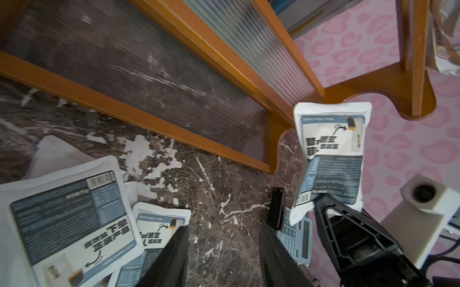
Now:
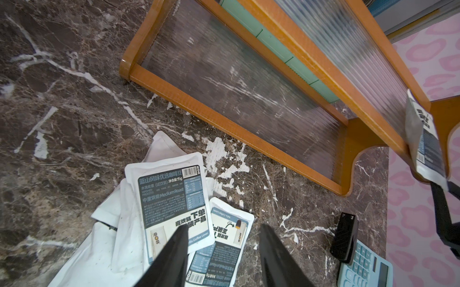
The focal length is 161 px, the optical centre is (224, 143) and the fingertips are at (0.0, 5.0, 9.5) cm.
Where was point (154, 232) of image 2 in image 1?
[49, 266]
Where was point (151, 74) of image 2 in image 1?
[22, 61]
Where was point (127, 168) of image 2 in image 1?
out of view
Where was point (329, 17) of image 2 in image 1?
[239, 16]
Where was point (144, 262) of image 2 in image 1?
out of view
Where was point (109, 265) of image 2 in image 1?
out of view
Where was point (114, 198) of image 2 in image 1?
out of view
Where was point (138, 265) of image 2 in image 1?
out of view
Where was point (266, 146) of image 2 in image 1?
[197, 139]
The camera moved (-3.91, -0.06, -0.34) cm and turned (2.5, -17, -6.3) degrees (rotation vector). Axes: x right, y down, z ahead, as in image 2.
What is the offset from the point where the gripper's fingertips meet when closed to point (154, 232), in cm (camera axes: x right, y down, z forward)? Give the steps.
Match in image 1: (49, 266)
Lens distortion: small
Without the rotation = (49, 266) rotated by (-2.5, 17, 6.3) degrees = (117, 234)
Shift in x = 117 - 154 = -37 px
Pixels from centre = 117 - 224 = -107 px
Depth = (focal length * move right - pixels from centre * move ahead) / shift = (161 * (-3.91) - (-107) * (-0.34)) / (-37) = (-629.51 - 36.38) / (-37) = -665.89 / (-37) = 18.0 cm
Right of the camera: about -7.9 cm
Down from the camera: about 9.4 cm
From the fingertips = (right, down, depth) - fingertips = (-7.9, 9.4, 18.0) - (0.0, 5.0, 9.5) = (-7.9, 4.4, 8.5) cm
Would closing now pinch that exact spot? no
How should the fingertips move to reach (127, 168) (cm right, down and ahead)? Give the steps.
Match in image 1: out of view, so can't triangulate
Depth: about 18.2 cm
Right of the camera = (x - centre x) * depth / focal length = (127 - 224) * 18.2 / 161 = -11.0 cm
Down from the camera = (y - centre y) * depth / focal length = (168 - 143) * 18.2 / 161 = 2.8 cm
From the fingertips = (right, down, depth) - fingertips = (-11.0, 2.8, 18.2) - (0.0, 5.0, 9.5) = (-11.0, -2.2, 8.7) cm
Would closing now pinch that exact spot? no
